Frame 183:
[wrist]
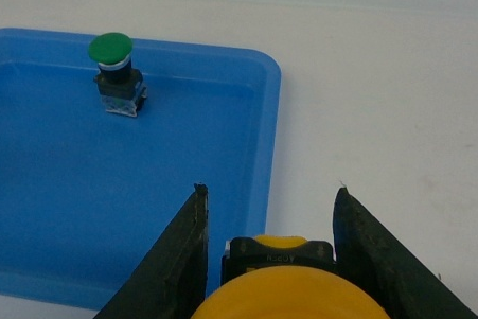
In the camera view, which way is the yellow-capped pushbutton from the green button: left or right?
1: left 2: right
2
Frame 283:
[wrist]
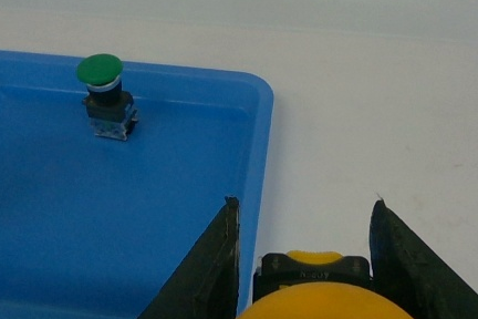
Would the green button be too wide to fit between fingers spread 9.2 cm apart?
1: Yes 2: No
2
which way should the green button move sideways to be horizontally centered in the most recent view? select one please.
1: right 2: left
1
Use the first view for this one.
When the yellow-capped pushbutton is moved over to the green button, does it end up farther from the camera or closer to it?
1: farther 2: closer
1
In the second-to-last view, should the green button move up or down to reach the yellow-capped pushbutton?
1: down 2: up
1
